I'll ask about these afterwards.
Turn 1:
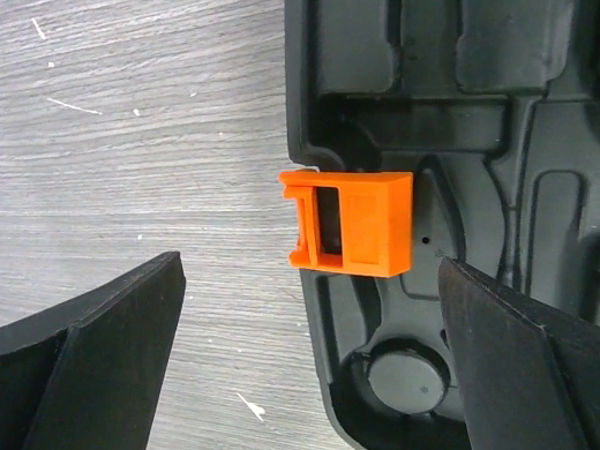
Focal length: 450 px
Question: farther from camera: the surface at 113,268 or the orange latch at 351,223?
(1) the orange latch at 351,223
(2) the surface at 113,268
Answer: (2) the surface at 113,268

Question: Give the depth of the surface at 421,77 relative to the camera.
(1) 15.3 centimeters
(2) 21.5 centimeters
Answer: (1) 15.3 centimeters

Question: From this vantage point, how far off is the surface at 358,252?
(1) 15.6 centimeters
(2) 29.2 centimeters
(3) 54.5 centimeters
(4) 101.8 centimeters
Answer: (1) 15.6 centimeters

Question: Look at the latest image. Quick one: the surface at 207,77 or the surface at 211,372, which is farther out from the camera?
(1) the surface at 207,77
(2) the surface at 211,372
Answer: (2) the surface at 211,372

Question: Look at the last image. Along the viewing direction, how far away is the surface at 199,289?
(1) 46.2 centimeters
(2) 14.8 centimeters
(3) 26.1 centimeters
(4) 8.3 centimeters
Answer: (3) 26.1 centimeters

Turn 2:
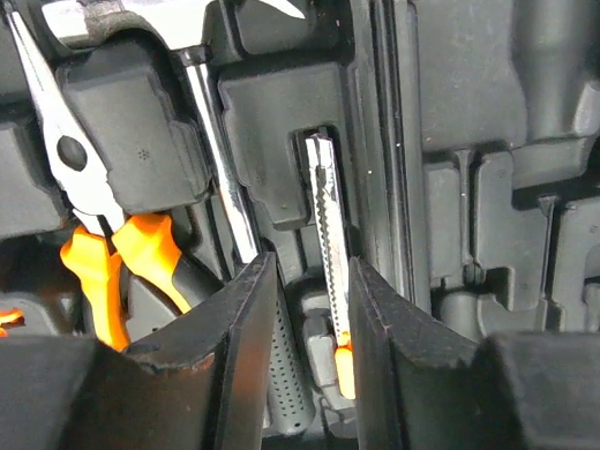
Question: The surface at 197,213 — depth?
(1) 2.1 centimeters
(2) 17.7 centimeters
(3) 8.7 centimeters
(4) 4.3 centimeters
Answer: (2) 17.7 centimeters

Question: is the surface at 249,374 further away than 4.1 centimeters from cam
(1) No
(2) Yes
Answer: (2) Yes

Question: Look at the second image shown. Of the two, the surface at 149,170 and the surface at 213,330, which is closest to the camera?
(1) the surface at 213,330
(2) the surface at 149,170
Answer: (1) the surface at 213,330

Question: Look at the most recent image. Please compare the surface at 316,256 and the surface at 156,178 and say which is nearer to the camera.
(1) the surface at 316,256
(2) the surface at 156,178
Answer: (2) the surface at 156,178

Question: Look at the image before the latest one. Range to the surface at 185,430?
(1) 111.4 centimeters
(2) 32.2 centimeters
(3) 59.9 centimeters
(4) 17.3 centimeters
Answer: (2) 32.2 centimeters

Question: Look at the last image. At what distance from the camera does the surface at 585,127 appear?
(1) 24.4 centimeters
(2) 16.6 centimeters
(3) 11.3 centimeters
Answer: (2) 16.6 centimeters

